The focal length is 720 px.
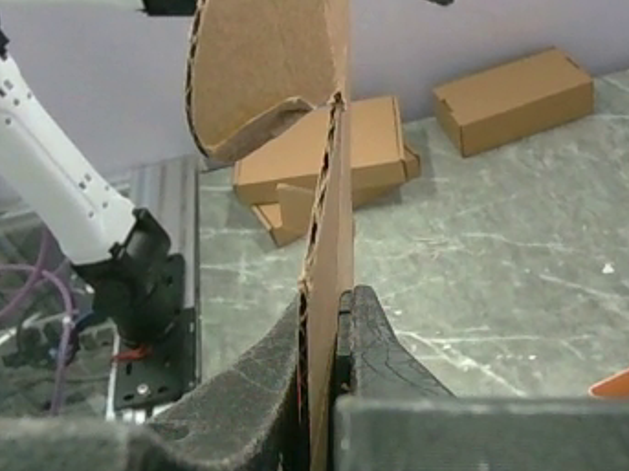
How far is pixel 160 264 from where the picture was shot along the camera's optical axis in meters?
0.72

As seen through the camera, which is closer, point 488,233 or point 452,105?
point 488,233

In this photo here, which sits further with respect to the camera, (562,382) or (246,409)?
(562,382)

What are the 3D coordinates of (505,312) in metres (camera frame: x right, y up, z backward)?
(0.193, -0.078, -0.720)

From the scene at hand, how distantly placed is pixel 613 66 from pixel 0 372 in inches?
46.01

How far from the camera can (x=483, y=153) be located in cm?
89.4

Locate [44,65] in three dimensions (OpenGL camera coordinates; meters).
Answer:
(-0.328, 0.209, -0.898)

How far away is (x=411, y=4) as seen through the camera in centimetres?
88.8

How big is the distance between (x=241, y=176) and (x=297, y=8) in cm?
73.6

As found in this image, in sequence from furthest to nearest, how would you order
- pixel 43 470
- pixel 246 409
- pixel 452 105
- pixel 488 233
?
1. pixel 452 105
2. pixel 488 233
3. pixel 246 409
4. pixel 43 470

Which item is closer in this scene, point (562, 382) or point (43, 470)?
point (43, 470)

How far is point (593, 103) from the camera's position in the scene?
889mm

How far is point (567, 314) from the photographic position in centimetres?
70.1

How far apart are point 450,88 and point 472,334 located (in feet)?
1.16

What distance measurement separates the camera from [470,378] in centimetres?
67.8

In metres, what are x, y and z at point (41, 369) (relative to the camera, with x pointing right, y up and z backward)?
(-0.501, -0.246, -1.377)

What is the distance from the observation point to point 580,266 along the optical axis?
73.8 cm

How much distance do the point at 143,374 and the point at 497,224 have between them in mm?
413

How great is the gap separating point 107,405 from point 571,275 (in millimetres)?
489

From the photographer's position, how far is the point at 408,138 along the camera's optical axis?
3.098 ft

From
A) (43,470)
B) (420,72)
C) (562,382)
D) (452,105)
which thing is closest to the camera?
(43,470)

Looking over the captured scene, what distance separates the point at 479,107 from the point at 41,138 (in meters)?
0.51

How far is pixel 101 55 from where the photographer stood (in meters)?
0.90
